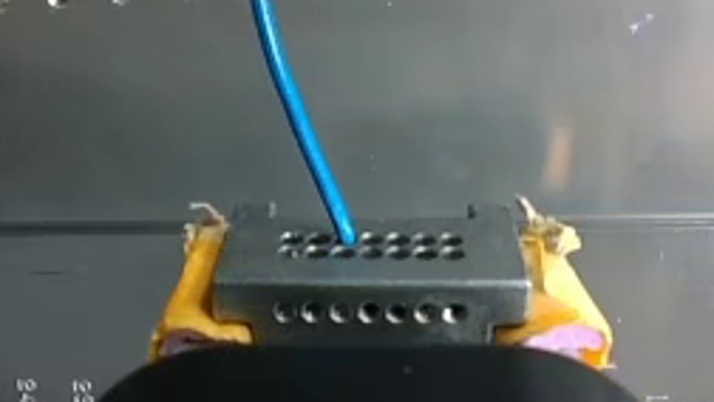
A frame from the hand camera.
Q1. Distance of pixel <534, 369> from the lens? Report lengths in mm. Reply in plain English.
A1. In camera coordinates, pixel <534, 369> has a depth of 85 mm.

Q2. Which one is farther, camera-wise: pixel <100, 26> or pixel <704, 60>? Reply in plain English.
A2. As for pixel <100, 26> and pixel <704, 60>, the farther away is pixel <100, 26>.

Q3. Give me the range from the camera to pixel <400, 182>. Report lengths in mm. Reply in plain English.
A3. The depth at pixel <400, 182> is 243 mm.

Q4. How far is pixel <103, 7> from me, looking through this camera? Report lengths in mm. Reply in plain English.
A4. The distance between the lens and pixel <103, 7> is 257 mm.

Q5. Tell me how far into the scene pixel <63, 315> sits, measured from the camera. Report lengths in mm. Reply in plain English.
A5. By my estimate, pixel <63, 315> is 277 mm from the camera.

